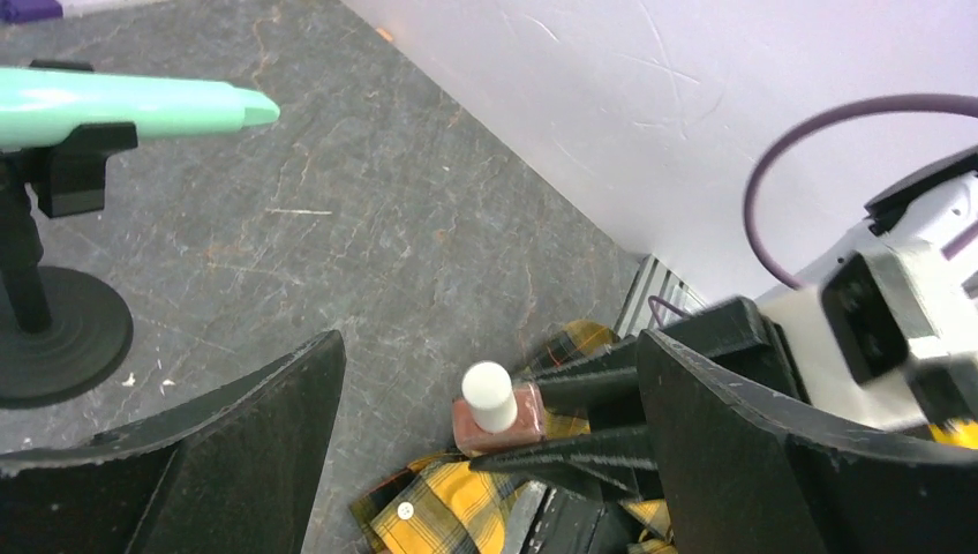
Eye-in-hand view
Input: tool tip to the black round-based stand seen at [59, 360], distance please
a: 37.0 cm b: 22.4 cm
Output: a: 37.0 cm
Input: left/right distance from the fingertips to the small polish bottle
Output: right by 0.2 cm
